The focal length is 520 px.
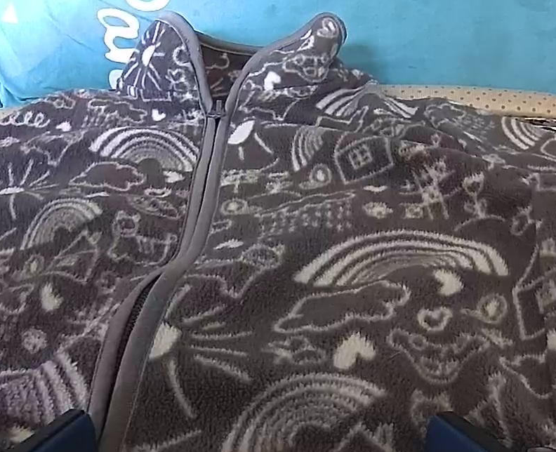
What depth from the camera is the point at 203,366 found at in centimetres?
15.7

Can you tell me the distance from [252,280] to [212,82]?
18.5 cm

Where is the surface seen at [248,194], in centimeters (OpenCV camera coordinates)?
(-1.4, -1.6, 26.1)

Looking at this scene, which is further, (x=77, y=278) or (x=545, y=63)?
(x=545, y=63)

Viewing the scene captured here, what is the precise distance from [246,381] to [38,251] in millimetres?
132

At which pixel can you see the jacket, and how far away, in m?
(255,245), 0.213 m

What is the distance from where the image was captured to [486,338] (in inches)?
6.52

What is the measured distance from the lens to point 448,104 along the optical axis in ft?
1.066

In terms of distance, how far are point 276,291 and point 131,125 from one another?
0.184 meters

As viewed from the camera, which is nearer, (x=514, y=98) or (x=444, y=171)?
(x=444, y=171)

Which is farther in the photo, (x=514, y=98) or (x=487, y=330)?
(x=514, y=98)

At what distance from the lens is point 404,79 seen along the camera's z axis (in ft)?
1.321

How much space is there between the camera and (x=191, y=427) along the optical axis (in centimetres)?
14.2

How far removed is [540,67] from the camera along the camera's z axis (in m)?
0.384

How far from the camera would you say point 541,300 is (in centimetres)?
17.2

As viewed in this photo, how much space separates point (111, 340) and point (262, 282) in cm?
6.0

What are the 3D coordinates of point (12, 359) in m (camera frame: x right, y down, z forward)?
(-0.100, 0.048, 0.175)

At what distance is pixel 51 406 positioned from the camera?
14.3 centimetres
